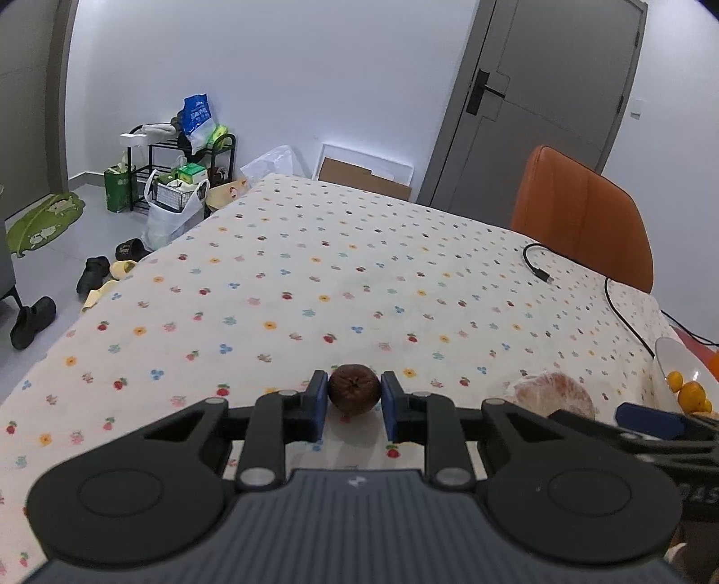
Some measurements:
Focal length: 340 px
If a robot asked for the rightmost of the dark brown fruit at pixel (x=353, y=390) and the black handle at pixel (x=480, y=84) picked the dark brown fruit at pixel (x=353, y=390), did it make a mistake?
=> Yes.
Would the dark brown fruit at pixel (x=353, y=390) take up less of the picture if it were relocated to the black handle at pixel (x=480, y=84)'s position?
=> Yes.
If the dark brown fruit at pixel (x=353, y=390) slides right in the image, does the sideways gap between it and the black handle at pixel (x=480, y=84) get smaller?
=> Yes.
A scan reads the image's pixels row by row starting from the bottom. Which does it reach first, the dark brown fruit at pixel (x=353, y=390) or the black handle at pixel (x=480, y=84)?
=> The dark brown fruit.
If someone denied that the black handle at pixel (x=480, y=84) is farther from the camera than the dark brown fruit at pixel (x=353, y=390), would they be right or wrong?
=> Wrong.
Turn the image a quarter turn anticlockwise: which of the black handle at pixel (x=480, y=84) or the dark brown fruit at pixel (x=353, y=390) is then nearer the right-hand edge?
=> The dark brown fruit.
